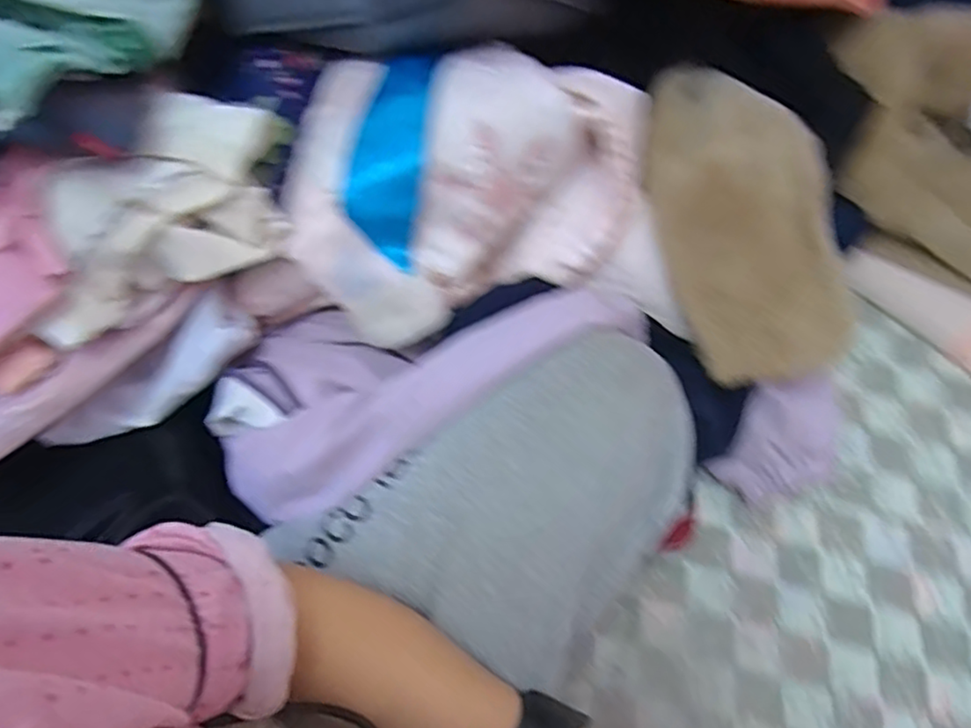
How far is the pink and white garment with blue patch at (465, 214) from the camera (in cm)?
49.7
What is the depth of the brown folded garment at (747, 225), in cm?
53.8
